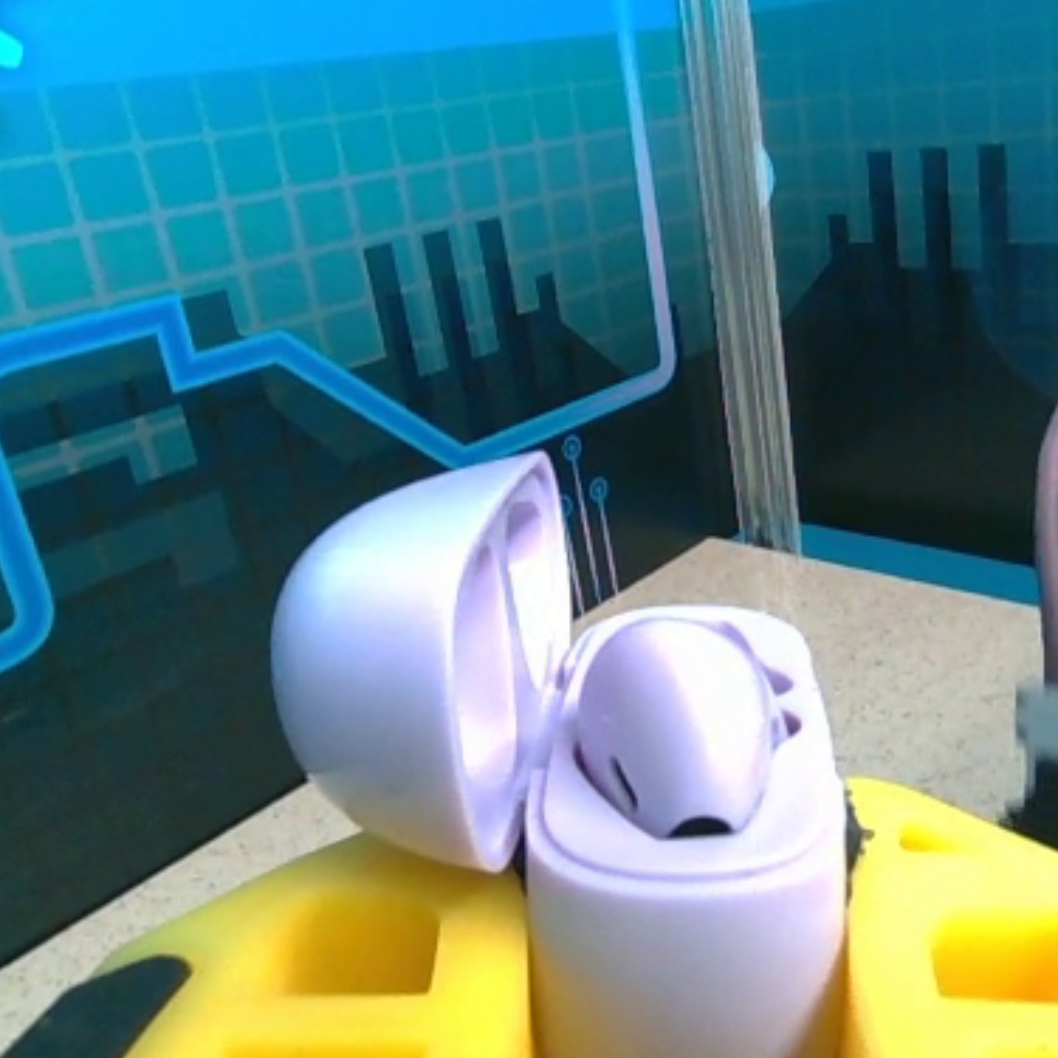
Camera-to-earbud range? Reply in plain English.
65 mm or so.
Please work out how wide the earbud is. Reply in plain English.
Something like 12 mm.
